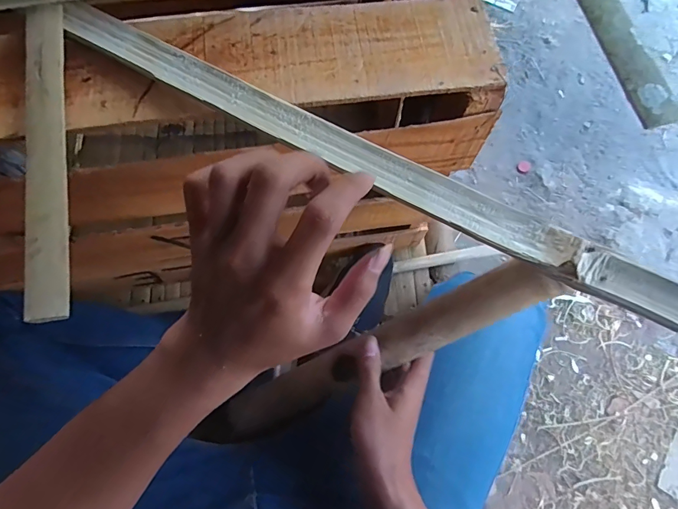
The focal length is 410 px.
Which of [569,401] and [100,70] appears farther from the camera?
[569,401]

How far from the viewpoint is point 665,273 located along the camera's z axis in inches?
49.63

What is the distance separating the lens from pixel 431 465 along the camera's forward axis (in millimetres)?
424

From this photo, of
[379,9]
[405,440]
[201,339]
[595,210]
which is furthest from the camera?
[595,210]

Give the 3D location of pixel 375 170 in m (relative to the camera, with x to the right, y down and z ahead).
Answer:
(0.023, -0.052, 0.254)

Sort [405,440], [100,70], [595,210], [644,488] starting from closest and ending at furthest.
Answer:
[100,70] → [405,440] → [644,488] → [595,210]

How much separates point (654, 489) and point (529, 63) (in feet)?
4.610

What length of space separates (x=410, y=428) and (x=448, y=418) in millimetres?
87

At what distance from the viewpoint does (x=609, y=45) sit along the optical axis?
0.935 ft

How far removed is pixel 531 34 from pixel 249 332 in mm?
1749

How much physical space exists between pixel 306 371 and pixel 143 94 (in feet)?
1.005

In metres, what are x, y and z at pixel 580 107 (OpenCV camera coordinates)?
(0.863, -0.523, 1.447)

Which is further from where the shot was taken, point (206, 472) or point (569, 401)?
point (569, 401)

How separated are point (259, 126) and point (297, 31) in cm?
10.2

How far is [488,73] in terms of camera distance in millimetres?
304

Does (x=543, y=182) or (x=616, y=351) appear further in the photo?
(x=543, y=182)

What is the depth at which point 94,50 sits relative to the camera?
0.290m

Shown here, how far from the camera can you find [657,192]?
4.406ft

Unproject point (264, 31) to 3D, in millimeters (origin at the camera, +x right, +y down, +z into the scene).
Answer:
(-56, -169, 309)

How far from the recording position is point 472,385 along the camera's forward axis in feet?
1.523

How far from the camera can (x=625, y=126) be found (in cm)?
141.1

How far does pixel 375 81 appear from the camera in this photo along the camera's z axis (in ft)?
0.980

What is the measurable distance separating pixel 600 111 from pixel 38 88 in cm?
166.9
